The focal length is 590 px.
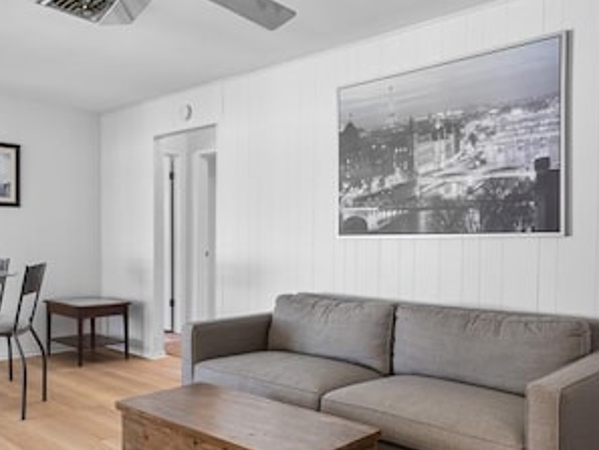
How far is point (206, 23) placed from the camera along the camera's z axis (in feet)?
10.6

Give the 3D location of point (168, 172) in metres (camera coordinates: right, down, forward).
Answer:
(-1.25, -0.49, 5.52)

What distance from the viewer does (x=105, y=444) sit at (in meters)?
3.04

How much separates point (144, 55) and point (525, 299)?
272 centimetres

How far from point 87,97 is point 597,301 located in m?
4.15

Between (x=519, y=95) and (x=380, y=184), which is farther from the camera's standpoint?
(x=380, y=184)

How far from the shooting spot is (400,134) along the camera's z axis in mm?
3366

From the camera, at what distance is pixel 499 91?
9.76ft

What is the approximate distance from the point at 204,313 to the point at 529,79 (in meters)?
4.35

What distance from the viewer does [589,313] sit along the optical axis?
2.75 m

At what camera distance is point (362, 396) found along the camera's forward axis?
8.23ft

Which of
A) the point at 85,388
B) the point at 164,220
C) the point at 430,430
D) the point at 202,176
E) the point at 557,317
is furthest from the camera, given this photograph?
the point at 202,176

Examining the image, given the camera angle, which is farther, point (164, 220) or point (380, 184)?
point (164, 220)

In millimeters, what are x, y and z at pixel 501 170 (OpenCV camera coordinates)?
(982, -269, 2980)

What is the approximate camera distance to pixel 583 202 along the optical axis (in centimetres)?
275

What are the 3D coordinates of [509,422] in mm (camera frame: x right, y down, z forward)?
(731, 695, 2144)

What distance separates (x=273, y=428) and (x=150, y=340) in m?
3.30

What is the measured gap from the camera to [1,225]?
493 cm

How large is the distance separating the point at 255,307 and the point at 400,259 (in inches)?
50.3

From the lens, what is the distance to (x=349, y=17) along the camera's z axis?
10.5ft

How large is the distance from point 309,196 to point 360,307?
94 centimetres

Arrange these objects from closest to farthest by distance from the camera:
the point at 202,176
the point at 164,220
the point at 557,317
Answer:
1. the point at 557,317
2. the point at 164,220
3. the point at 202,176

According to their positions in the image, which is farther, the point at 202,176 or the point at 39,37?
the point at 202,176
